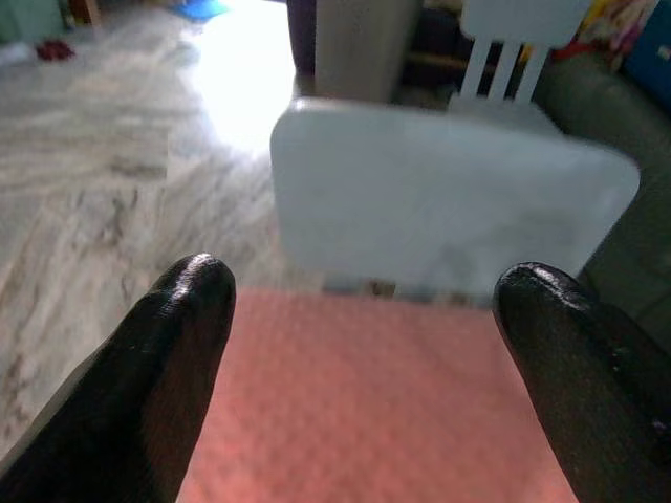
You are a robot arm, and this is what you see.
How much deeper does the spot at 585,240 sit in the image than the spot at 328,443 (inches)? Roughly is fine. 4
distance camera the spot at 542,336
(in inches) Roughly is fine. 3
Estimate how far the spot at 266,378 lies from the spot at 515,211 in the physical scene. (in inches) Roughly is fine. 12
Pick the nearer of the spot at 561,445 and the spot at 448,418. spot at 561,445
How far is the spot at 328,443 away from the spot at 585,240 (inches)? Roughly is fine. 13
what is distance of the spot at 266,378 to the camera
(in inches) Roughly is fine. 16
